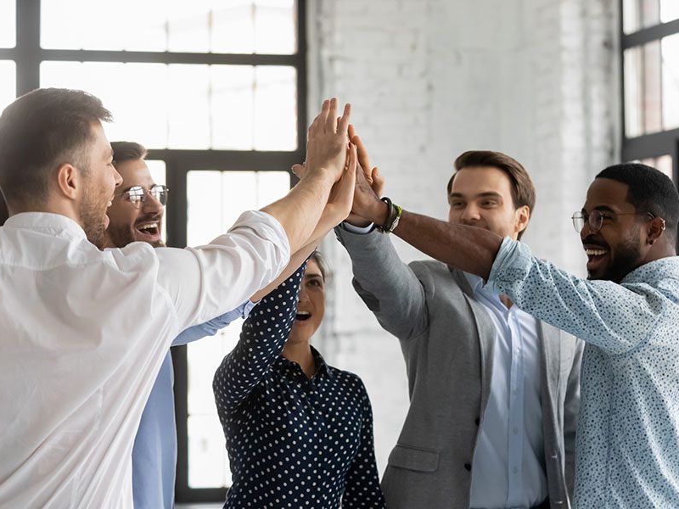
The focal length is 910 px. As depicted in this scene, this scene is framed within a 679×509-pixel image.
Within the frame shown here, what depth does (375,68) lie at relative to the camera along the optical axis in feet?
15.9

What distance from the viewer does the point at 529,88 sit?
4.81m

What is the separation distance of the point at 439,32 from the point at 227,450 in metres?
3.42

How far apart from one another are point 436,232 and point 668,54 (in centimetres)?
290

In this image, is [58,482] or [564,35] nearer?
[58,482]

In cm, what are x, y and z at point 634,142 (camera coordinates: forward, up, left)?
(459, 57, -150)

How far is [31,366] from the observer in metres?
1.26

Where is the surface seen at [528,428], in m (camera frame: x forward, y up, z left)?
(2.28, -0.44, -0.47)

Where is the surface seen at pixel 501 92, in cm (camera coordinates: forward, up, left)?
(498, 89, -89)

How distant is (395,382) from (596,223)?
107 inches

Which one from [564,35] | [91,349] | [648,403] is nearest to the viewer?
[91,349]

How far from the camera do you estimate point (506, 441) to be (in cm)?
225

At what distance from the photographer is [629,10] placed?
468cm

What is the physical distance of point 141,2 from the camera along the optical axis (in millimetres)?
4958

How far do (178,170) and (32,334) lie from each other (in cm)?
373

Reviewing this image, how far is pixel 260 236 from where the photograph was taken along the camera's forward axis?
1.46 metres

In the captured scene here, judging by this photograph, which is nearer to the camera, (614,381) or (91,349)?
(91,349)

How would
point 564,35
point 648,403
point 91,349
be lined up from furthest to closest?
point 564,35 → point 648,403 → point 91,349

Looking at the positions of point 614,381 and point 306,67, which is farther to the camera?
point 306,67

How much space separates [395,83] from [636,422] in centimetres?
317

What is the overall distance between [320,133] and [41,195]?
69cm

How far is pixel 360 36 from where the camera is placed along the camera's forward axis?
15.9 feet

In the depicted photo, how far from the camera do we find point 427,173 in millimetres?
4859
